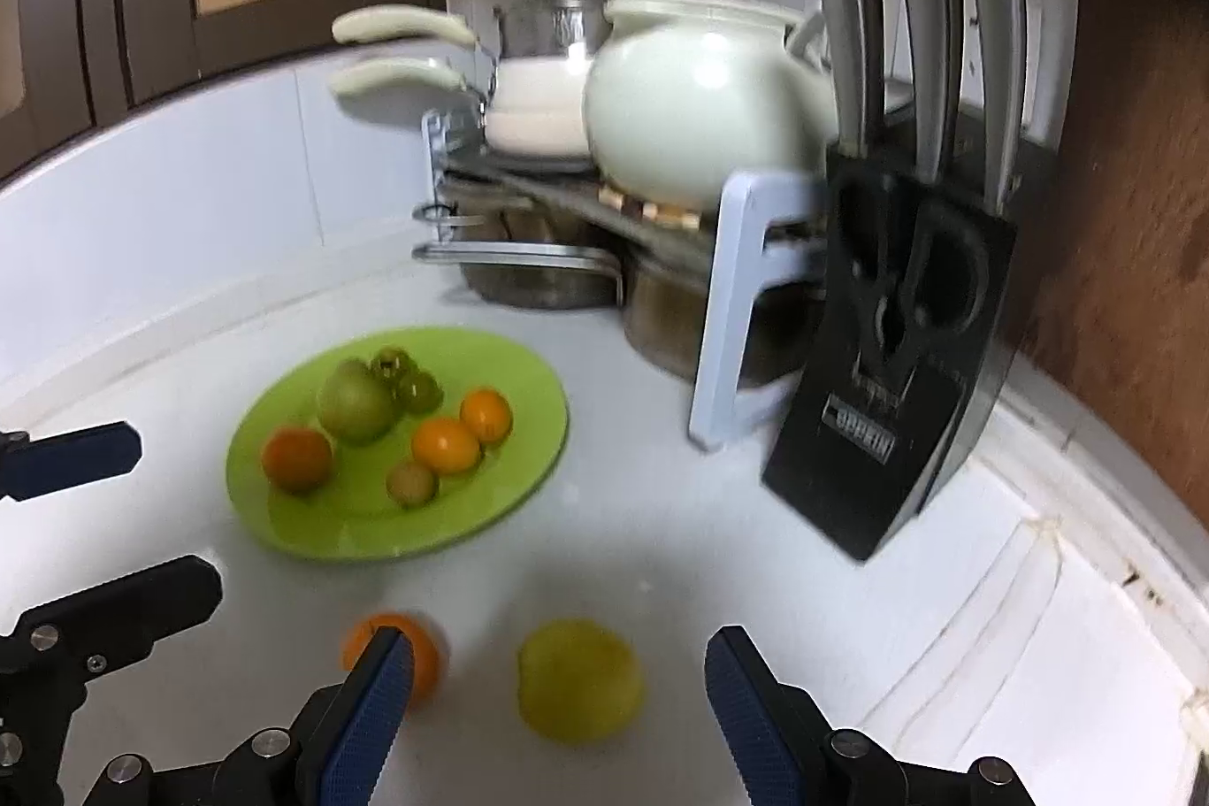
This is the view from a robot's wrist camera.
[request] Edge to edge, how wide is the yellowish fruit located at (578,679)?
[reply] 4.5 centimeters
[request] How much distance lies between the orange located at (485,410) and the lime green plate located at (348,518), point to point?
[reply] 9.9 centimeters
